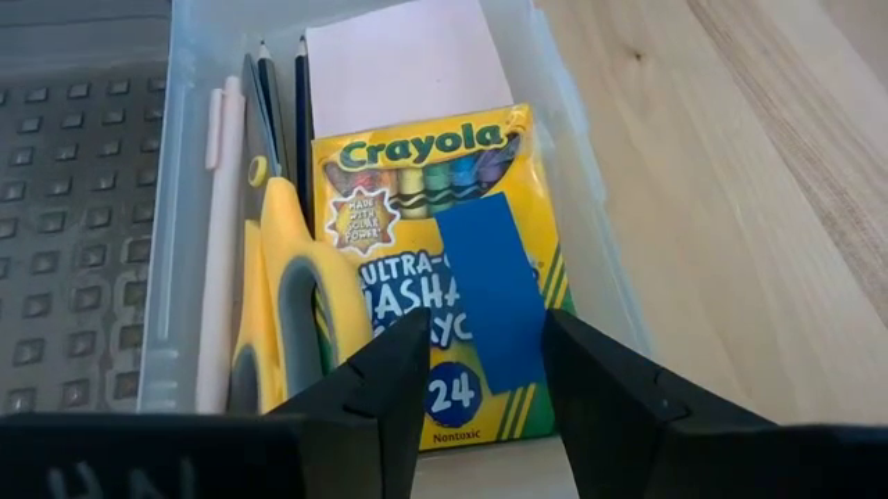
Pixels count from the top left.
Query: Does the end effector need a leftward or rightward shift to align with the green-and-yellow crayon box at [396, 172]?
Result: left
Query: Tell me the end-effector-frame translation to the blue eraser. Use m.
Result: right: 0.003m, then up: 0.007m, then forward: 0.001m
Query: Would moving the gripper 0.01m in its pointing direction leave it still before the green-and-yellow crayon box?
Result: yes
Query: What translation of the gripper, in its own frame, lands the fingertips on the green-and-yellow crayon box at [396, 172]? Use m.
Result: left: 0.025m, then up: 0.033m, then forward: 0.033m
